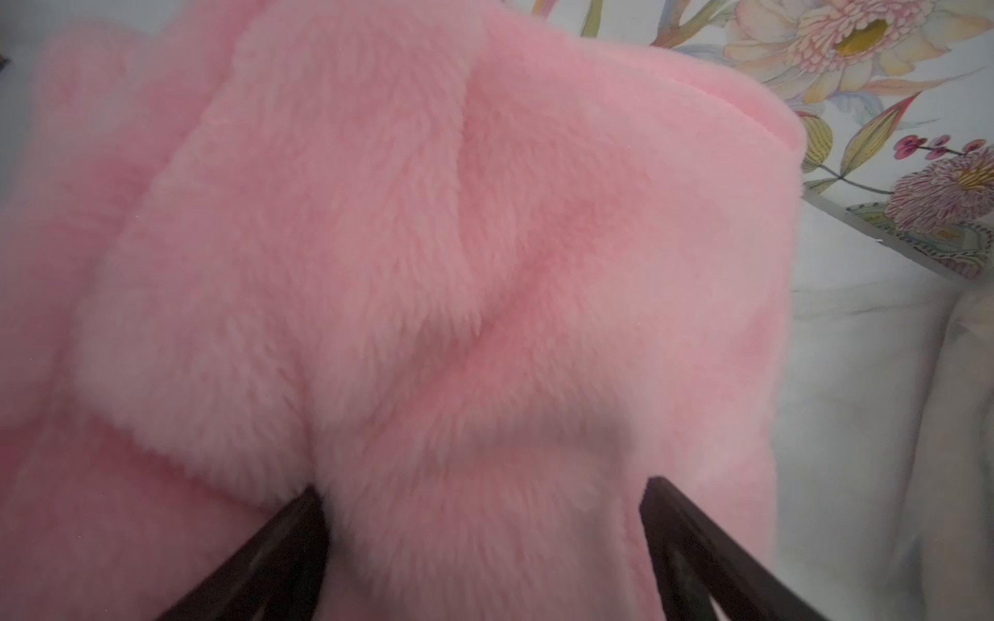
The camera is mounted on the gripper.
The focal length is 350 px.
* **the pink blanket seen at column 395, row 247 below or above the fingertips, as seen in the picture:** above
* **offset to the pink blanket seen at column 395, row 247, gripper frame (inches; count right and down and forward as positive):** (-0.8, -2.5, 0.4)
